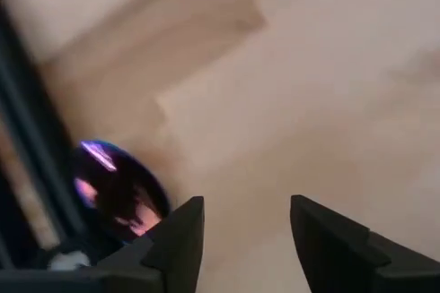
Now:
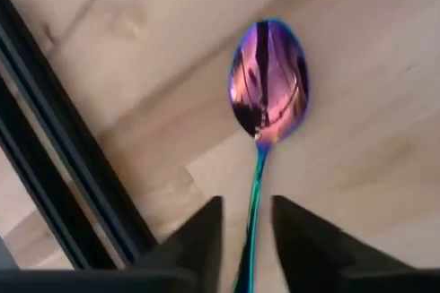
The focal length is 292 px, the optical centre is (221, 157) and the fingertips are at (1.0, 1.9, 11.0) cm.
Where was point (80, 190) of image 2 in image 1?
[10, 138]
